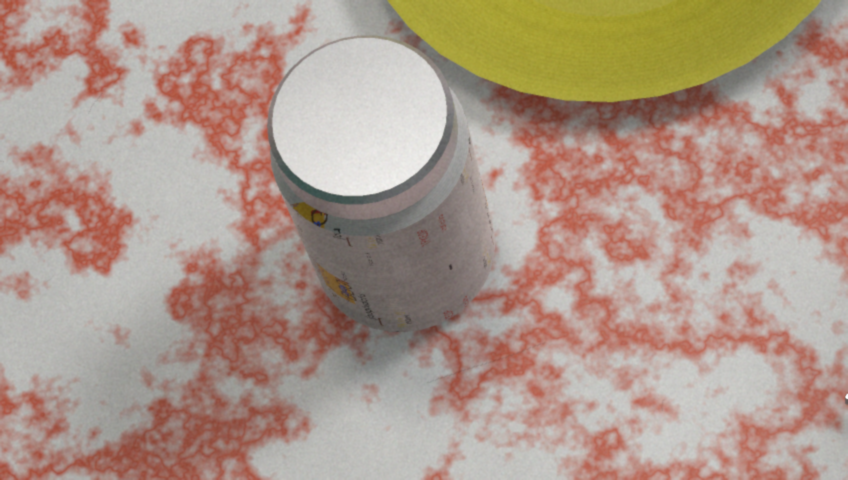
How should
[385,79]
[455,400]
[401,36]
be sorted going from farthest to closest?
[401,36] > [455,400] > [385,79]

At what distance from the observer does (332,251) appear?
74.2 cm

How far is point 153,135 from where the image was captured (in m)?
0.846

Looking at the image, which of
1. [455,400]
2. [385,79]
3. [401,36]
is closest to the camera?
[385,79]

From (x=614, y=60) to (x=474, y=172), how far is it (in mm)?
98

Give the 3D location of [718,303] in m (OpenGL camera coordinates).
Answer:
(0.099, -0.021, -0.793)

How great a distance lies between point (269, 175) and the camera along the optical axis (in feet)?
2.736

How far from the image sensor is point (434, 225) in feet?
2.402

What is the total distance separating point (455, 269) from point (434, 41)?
0.100 meters

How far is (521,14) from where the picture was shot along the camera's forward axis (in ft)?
2.749

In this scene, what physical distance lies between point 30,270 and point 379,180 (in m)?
0.179

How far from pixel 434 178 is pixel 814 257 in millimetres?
154

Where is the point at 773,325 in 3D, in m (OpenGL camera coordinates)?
(0.117, -0.029, -0.787)

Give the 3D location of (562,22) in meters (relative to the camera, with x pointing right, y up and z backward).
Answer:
(0.049, 0.077, -0.836)

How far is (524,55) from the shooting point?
0.825 metres

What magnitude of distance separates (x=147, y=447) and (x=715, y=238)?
206 mm

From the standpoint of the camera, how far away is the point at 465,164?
729 millimetres

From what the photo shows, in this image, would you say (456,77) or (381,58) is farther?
(456,77)

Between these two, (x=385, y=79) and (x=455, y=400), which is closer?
(x=385, y=79)

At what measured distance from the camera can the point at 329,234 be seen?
728 mm

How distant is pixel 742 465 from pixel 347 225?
157 millimetres

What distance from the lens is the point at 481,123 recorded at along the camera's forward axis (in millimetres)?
831
